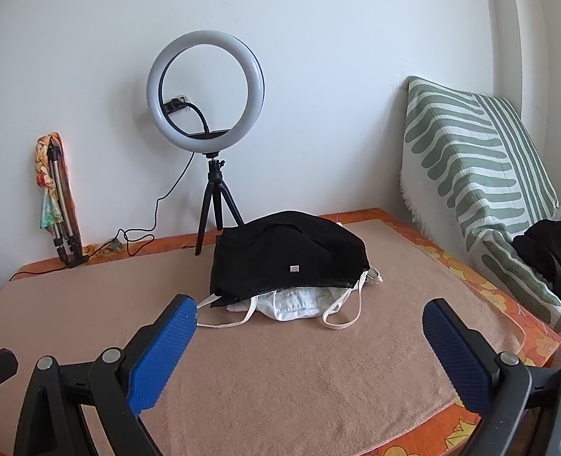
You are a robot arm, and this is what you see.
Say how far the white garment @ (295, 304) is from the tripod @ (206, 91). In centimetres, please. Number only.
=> 49.8
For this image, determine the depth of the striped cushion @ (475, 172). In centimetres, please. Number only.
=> 54.4
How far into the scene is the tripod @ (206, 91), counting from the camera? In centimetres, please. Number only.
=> 56.1
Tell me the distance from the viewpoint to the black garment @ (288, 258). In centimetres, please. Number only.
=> 42.0
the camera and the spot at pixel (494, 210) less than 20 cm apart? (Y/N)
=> N.
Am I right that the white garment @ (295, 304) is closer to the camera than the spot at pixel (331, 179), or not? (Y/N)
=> Y.
